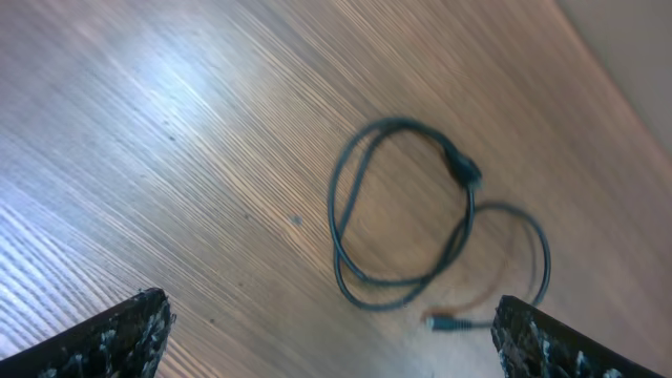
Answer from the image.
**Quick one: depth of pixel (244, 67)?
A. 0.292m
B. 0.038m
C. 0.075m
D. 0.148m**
A

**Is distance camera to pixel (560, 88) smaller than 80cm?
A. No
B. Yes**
B

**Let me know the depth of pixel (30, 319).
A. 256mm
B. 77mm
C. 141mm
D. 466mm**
A

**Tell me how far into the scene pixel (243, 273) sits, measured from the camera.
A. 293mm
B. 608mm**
A

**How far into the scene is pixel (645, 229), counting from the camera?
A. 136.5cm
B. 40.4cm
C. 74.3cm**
B

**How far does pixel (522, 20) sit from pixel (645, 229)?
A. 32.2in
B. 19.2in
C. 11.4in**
C

